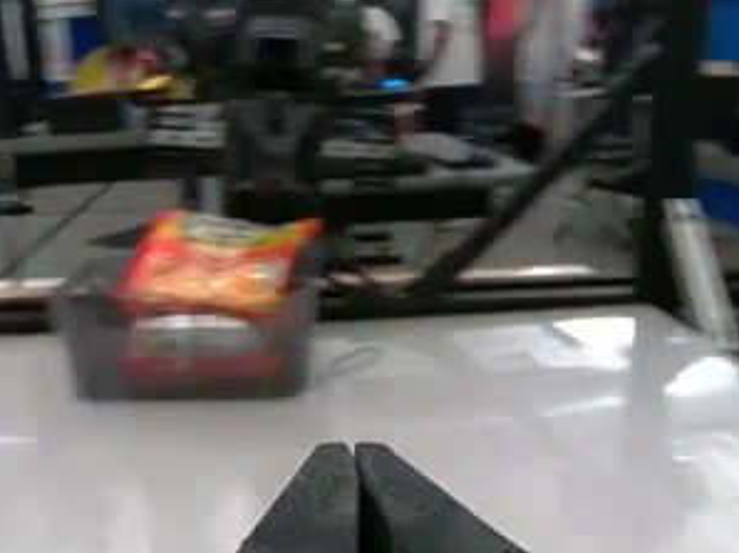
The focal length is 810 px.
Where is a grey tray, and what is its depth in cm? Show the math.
Position in the image: (189, 360)
Edges: (55, 328), (313, 328)
Apparent span = 313 - 55 = 258 px
Real span ~ 19.1 cm
Distance from the camera = focal length * real span / apparent span = 810 * 19.1 / 258 = 60.0 cm
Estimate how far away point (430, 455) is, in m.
0.503
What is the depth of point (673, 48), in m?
0.683
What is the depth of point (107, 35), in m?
0.985
